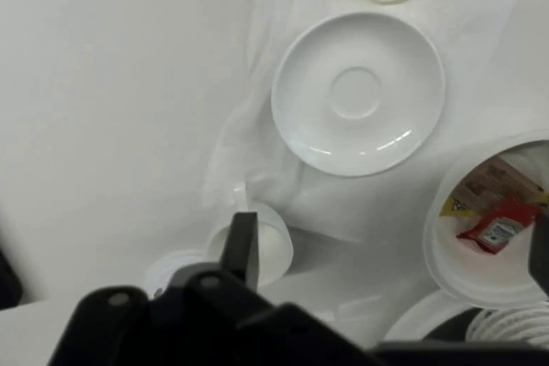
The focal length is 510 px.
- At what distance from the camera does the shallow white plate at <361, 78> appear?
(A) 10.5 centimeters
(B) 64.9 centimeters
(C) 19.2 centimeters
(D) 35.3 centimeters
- D
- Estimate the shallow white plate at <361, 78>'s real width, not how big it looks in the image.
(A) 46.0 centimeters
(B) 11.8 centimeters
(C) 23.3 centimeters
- B
